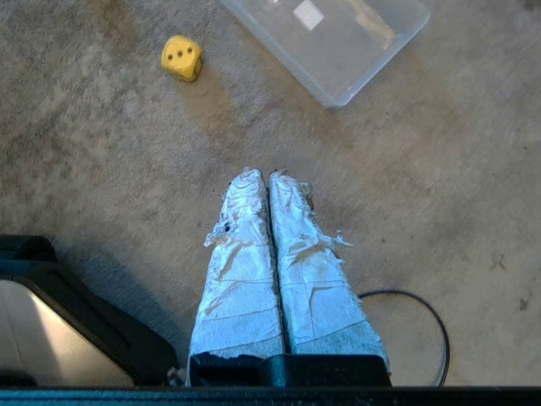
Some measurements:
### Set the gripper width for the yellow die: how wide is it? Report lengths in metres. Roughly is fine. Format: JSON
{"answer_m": 0.06}

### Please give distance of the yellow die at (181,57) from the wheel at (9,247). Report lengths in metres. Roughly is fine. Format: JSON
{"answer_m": 0.36}

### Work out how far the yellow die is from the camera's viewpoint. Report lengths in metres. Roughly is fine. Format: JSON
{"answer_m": 0.52}

